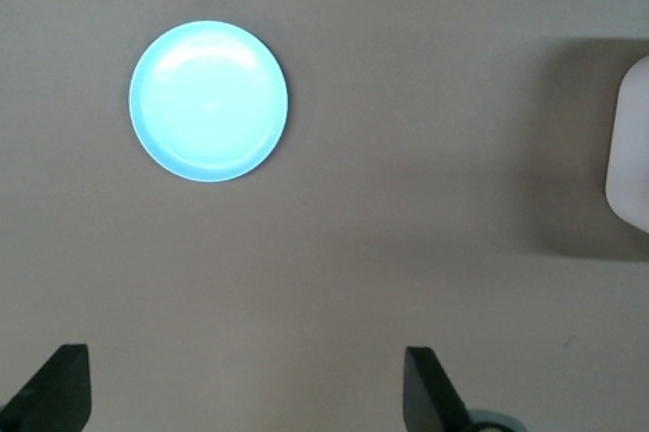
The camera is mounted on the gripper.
> What does the empty light-blue plate measure across in meters? Return JSON.
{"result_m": 0.187}
